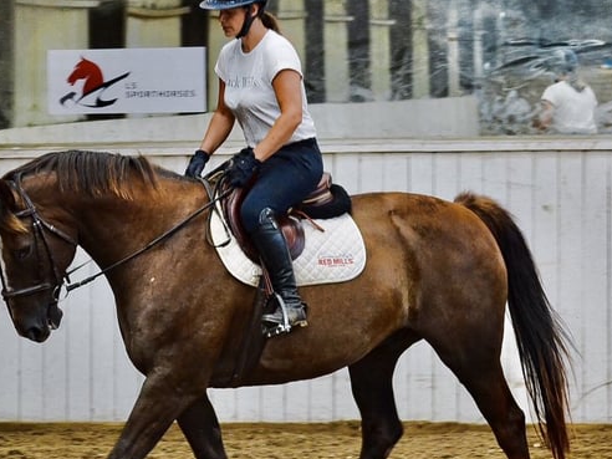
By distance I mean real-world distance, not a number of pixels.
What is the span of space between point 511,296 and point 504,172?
4.99 meters

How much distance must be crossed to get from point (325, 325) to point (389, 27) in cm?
646

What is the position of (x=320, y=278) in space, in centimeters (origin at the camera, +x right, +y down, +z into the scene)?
(6, 19, 1006)

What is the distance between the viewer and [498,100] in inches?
635

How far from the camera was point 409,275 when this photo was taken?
1051 cm

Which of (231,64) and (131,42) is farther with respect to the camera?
(131,42)

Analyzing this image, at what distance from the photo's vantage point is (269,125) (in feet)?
33.3

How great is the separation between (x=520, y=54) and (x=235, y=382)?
21.4 feet

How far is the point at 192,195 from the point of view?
397 inches

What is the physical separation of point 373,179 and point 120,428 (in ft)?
7.46

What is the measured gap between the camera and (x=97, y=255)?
32.2 feet

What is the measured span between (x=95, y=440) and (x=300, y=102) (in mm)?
6648

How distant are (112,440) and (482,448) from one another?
2.43 meters

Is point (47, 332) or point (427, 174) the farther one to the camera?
point (427, 174)

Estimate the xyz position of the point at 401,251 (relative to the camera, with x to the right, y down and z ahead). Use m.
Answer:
(0.39, 0.09, 10.51)

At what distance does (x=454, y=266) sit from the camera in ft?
34.7

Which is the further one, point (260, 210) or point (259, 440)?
point (259, 440)

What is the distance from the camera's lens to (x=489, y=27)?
636 inches

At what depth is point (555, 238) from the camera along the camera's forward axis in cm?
1605

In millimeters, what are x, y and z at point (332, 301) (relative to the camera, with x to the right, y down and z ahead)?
(106, 285, 10094)

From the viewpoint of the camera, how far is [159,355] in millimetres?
9561
